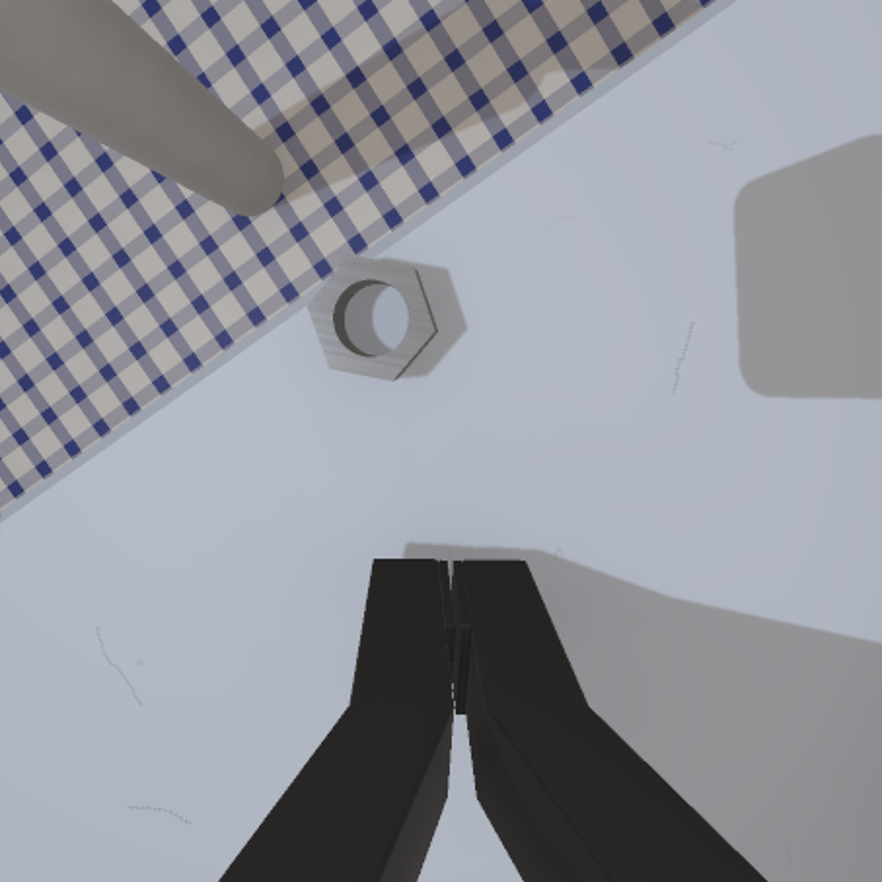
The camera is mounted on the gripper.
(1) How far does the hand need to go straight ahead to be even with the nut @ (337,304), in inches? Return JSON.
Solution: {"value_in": 0.5}
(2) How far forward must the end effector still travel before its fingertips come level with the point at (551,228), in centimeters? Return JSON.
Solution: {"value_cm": 1.8}
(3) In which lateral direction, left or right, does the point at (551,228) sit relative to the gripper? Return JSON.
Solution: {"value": "right"}
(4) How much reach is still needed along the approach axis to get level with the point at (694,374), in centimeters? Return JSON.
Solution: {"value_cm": 0.9}
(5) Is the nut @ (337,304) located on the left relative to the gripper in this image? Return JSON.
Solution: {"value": true}
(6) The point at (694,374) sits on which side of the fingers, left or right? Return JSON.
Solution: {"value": "right"}
